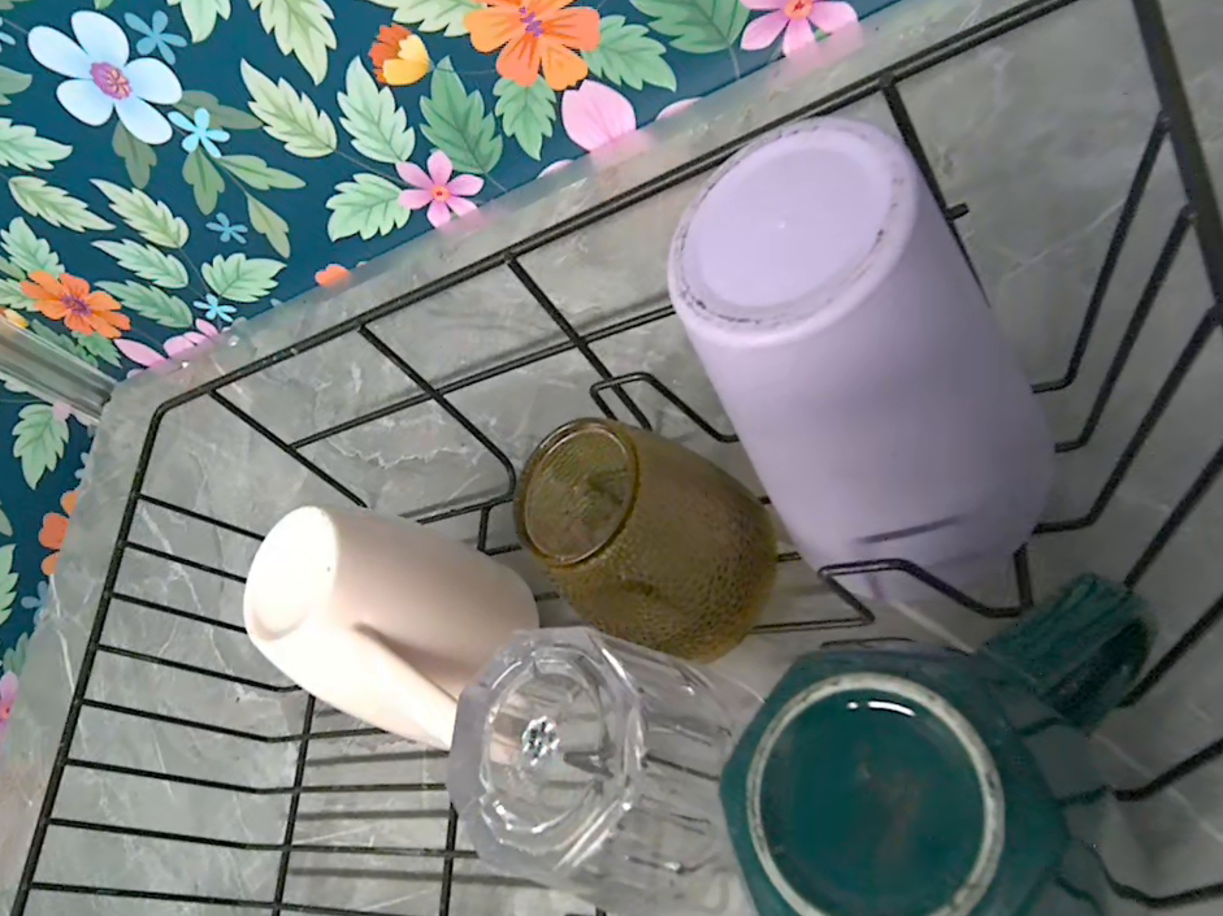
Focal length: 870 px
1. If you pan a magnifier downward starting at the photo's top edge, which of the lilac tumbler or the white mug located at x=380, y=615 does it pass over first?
the lilac tumbler
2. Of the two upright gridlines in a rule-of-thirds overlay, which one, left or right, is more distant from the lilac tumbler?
left
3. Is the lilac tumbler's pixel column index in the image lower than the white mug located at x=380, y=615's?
no
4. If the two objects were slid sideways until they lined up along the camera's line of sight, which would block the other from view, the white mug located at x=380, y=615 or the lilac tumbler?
the lilac tumbler
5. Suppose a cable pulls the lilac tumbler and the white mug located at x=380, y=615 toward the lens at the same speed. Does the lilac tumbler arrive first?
yes
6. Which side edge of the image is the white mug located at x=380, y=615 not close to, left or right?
right
